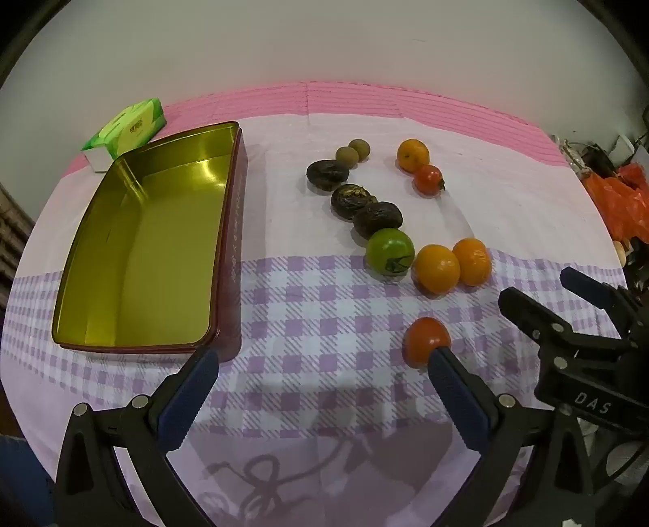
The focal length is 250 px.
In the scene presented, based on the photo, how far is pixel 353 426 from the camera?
0.146 metres

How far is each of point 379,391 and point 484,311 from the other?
4.48 inches

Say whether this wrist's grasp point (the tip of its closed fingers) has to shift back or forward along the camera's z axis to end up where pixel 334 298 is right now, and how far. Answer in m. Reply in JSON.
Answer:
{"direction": "forward", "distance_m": 0.057}

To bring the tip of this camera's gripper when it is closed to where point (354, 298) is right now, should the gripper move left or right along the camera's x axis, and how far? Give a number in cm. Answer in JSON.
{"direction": "right", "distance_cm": 2.4}

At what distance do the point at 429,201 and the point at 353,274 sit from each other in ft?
0.408

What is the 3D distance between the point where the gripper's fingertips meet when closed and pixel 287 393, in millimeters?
56

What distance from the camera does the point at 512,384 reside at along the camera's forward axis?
0.143 meters

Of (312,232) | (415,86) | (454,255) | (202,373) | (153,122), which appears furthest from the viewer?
(415,86)

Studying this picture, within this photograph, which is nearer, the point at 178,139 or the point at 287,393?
the point at 287,393

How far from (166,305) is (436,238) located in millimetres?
249

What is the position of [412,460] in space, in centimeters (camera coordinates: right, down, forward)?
(6.3, 13.1, 13.3)

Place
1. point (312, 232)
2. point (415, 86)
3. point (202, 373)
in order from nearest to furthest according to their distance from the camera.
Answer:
point (202, 373) < point (312, 232) < point (415, 86)

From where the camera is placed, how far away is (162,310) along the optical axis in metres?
0.180

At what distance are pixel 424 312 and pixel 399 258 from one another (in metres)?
0.048

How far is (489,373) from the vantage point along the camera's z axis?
159mm

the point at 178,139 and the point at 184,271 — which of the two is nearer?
the point at 184,271

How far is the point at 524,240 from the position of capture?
0.225 metres

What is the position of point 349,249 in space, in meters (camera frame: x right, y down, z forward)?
(0.022, -0.022, 0.209)

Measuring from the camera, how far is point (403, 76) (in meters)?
0.360

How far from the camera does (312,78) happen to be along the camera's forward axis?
0.370 meters

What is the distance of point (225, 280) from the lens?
0.149 meters

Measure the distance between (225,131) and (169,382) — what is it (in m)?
0.261

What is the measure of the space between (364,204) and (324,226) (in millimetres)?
40

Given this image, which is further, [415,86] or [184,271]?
[415,86]

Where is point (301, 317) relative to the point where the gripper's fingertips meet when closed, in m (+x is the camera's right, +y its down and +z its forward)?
(-0.015, -0.004, 0.049)

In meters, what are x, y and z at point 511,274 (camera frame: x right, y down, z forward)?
(0.189, -0.001, 0.200)

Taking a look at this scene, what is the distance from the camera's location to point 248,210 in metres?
0.227
